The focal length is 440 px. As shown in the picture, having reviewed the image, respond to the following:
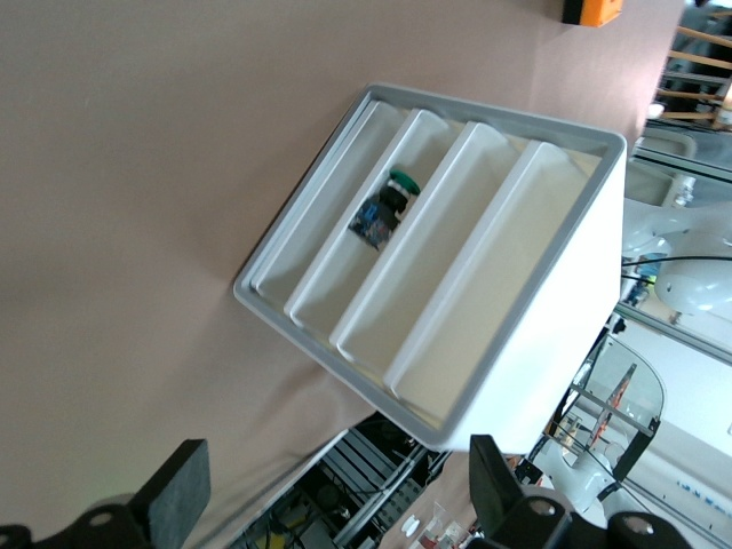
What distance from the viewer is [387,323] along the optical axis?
1.338ft

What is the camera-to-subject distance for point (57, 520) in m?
0.45

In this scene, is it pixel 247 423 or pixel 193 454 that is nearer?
pixel 193 454

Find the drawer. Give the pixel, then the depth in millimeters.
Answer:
(344, 247), 451 millimeters

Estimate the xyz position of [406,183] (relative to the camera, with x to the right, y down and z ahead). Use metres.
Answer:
(0.037, -0.097, 0.447)

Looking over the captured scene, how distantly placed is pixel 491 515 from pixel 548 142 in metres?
0.34

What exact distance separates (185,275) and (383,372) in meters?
0.22

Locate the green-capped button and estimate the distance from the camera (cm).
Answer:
(394, 195), 44.5 cm

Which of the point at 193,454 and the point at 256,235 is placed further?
the point at 256,235

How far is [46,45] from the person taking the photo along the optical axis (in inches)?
11.50

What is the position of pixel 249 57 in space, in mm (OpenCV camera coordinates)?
(-107, -198, 394)

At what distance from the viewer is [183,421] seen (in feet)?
1.71

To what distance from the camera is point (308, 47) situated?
43.0 centimetres

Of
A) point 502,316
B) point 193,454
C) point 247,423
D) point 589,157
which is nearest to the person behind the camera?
point 193,454

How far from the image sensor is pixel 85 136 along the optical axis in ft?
1.08

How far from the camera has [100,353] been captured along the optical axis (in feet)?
1.34

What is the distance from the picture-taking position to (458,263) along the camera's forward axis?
0.37 m

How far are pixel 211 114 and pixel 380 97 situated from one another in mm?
188

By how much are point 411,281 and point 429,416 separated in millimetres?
123
